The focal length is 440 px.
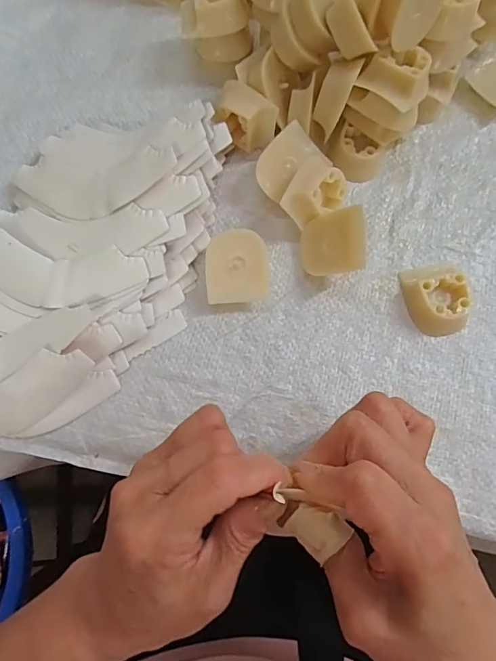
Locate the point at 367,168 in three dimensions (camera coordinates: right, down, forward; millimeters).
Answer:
(83, -112, 303)

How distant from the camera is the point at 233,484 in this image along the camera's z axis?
0.168 m

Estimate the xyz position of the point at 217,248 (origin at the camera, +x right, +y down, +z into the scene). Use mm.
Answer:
(-19, -52, 278)

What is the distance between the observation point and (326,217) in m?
0.274

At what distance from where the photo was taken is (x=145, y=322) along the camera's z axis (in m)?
0.274

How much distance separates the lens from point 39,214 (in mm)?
286

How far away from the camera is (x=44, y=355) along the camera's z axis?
25.2cm

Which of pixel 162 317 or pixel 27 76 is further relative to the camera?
pixel 27 76

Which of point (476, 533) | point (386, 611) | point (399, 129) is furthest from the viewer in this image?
point (399, 129)

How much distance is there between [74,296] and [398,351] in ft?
0.673

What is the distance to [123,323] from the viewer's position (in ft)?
0.881

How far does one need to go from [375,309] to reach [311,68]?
0.162m

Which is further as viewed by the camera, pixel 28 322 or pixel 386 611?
pixel 28 322

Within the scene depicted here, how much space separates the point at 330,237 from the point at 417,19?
0.430 feet

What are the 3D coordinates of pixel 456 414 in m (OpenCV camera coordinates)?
(0.129, 0.052, 0.272)

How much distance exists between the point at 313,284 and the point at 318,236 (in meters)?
0.032

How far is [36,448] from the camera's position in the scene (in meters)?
0.266

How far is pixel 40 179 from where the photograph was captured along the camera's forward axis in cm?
28.9

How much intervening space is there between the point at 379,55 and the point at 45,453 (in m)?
0.313

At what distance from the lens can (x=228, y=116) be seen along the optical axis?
28.8 centimetres

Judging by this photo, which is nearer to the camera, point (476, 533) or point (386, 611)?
point (386, 611)

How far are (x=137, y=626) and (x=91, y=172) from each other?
24.7 centimetres

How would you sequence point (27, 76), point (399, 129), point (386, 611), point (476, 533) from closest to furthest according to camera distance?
point (386, 611), point (476, 533), point (399, 129), point (27, 76)
